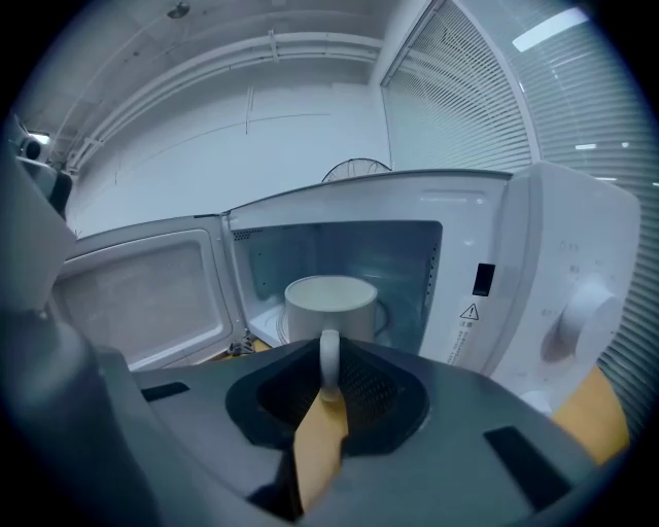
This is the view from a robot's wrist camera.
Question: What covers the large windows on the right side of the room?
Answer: horizontal blinds

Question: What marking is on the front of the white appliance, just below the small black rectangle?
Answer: There is a triangular warning symbol with an exclamation mark.

Question: Find the depth of the handle seen at (327, 360).
Answer: 9.4 cm

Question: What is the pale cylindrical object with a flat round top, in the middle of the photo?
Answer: a white cup

